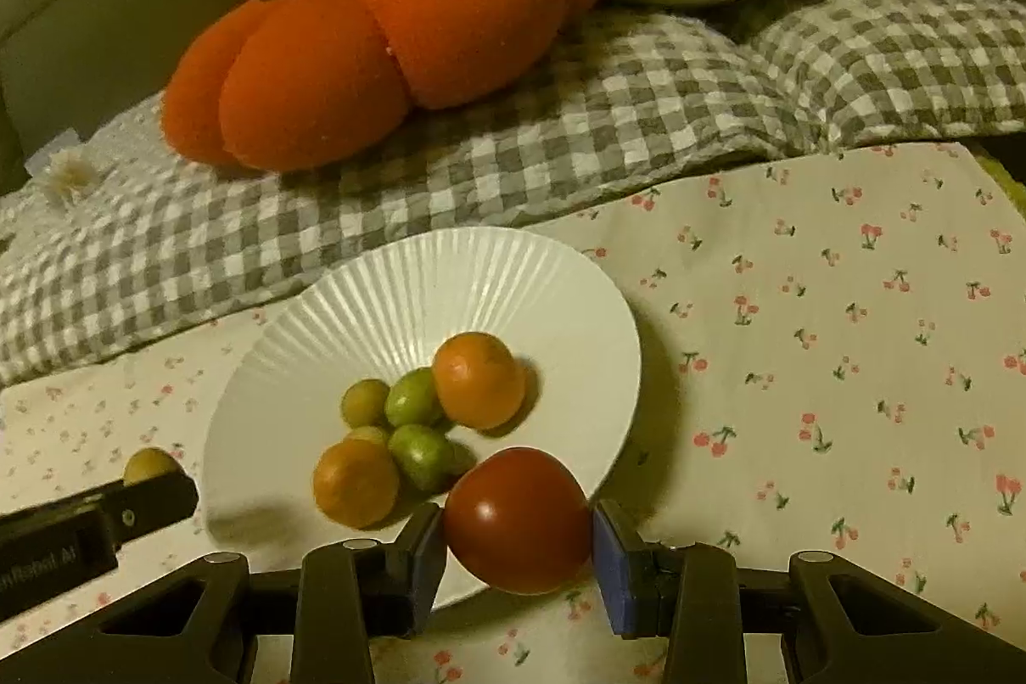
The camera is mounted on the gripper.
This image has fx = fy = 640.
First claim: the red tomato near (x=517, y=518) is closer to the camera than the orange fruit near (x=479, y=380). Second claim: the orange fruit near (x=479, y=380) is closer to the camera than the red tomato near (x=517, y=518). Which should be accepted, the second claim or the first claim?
the first claim

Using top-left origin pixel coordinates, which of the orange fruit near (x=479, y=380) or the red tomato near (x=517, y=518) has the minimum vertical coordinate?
the orange fruit

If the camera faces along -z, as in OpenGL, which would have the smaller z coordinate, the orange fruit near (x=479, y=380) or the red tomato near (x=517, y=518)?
the orange fruit

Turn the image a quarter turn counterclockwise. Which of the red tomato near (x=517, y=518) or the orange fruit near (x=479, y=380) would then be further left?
the orange fruit

